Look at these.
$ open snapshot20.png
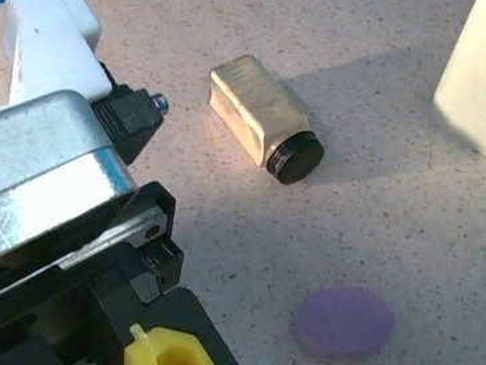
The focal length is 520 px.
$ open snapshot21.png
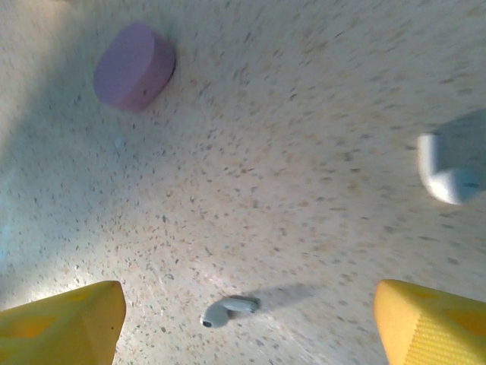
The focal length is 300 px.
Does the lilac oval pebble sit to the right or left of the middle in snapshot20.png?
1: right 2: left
1

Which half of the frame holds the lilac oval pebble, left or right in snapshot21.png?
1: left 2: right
1

